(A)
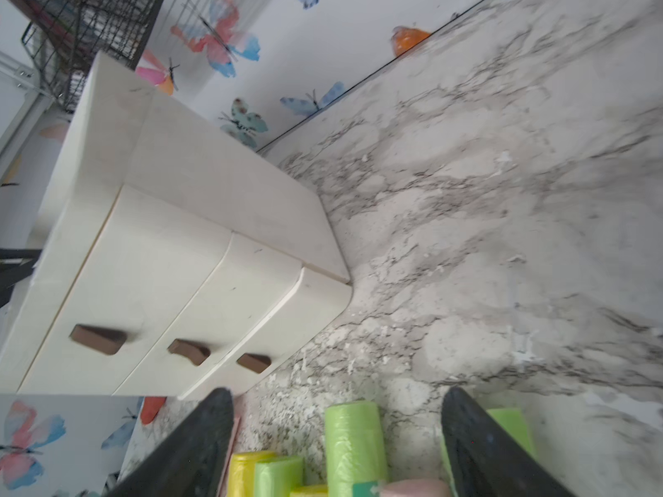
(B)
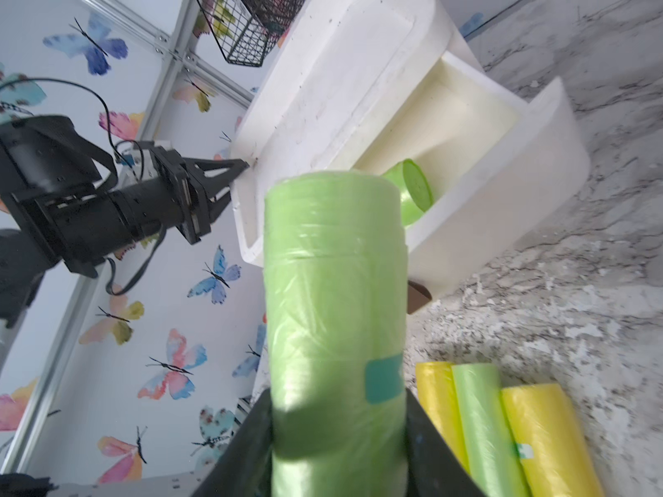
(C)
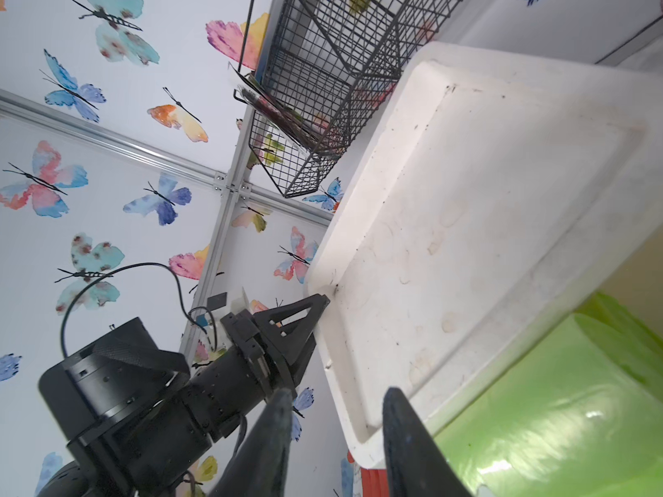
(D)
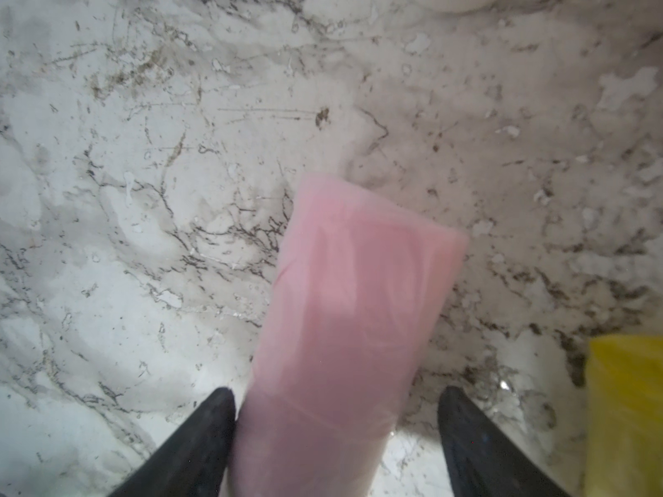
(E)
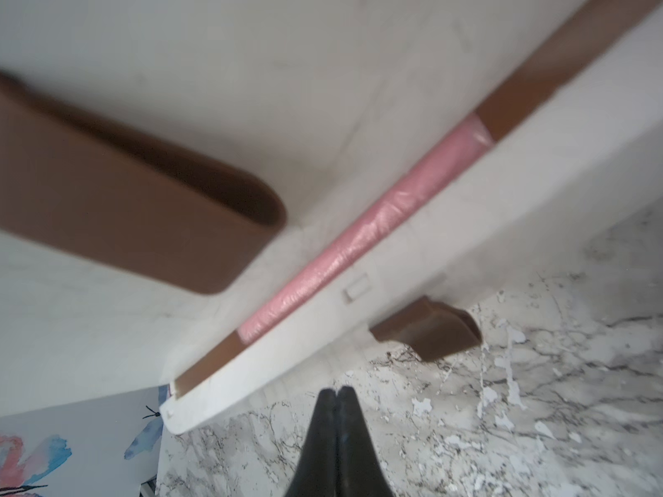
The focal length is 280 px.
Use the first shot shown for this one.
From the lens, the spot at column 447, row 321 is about 245 mm away.
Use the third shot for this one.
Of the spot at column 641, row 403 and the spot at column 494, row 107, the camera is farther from the spot at column 494, row 107.
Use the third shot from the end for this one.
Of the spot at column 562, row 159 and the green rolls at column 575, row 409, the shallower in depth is the green rolls at column 575, row 409.
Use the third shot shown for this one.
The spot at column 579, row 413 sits 116 mm from the camera.
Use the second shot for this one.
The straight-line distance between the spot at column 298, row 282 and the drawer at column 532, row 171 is 147 mm.
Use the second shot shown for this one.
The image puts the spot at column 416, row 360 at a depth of 392 mm.
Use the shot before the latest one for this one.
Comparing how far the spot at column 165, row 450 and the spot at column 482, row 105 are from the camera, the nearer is the spot at column 165, row 450.
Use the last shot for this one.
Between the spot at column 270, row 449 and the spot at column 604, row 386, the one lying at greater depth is the spot at column 270, row 449.
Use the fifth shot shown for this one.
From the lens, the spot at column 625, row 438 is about 140 mm away.
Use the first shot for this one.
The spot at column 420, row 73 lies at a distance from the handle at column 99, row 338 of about 446 mm.
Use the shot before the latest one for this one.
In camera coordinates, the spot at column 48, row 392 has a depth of 164 mm.
